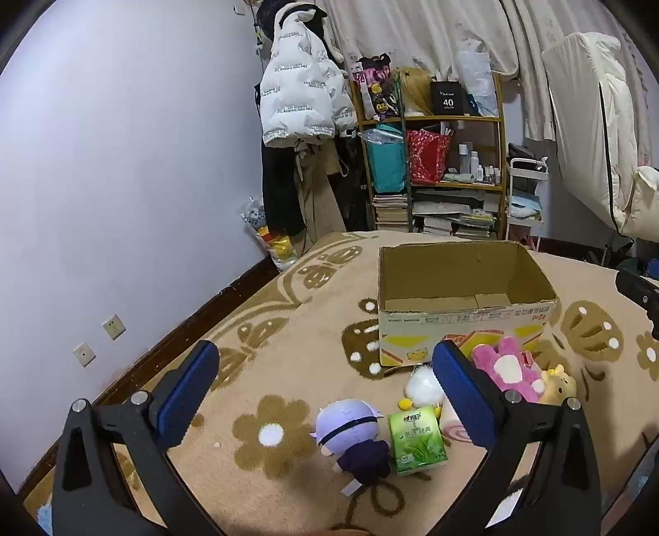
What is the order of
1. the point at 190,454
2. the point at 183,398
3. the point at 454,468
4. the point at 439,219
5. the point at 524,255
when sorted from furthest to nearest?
the point at 439,219 > the point at 524,255 > the point at 190,454 > the point at 454,468 > the point at 183,398

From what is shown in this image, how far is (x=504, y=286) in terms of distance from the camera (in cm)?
37.6

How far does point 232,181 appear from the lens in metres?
1.206

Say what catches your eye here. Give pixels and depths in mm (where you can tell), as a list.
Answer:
- yellow plush dog [558, 386]
- pink plush [509, 369]: 213 mm
- white pompom [422, 388]: 262 mm
- purple-haired doll [354, 437]: 222 mm
- green tissue pack [416, 439]: 211 mm
- lilac wall [124, 165]: 739 mm

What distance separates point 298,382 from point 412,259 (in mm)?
254

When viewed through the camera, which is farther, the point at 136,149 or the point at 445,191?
the point at 445,191

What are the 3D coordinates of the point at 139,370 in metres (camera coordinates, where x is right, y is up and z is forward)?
(-0.864, -0.467, 0.877)

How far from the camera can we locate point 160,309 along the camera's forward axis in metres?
0.990

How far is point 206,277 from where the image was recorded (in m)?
1.194

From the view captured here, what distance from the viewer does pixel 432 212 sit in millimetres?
1168

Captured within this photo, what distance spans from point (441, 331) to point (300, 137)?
880mm

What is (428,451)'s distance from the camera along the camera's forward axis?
19.5 cm

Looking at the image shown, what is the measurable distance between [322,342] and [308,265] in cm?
28.2

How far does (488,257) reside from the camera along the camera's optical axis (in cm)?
35.3

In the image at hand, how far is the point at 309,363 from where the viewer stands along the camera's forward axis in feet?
1.188

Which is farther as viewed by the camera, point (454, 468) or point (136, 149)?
point (136, 149)

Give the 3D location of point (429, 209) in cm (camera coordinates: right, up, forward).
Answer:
(51.8, 29.8, 117.6)

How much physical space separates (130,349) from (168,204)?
0.682 metres
